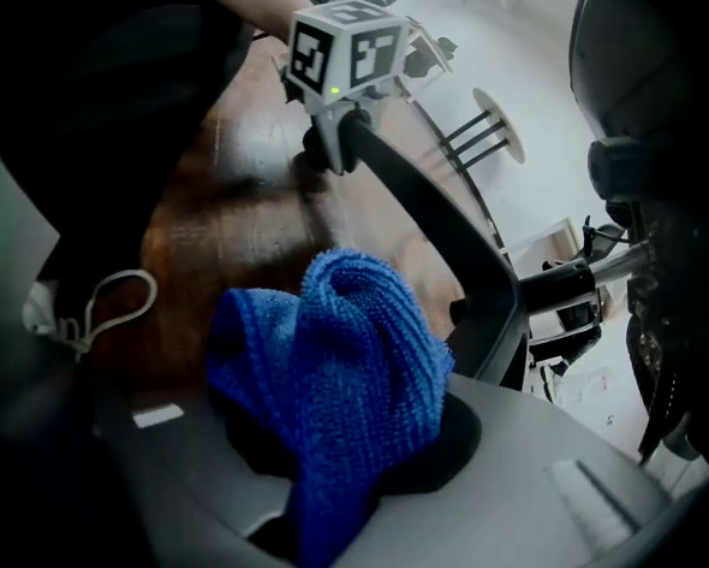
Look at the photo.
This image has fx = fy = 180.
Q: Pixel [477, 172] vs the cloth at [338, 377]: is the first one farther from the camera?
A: yes
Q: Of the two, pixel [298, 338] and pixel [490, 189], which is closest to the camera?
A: pixel [298, 338]
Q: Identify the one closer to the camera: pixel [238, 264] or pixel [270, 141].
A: pixel [238, 264]
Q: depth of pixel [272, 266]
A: about 17.4 cm
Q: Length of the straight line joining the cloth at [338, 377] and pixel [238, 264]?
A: about 14.7 cm
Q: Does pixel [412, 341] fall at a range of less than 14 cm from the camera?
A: yes
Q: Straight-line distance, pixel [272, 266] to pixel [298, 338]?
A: about 12.9 cm
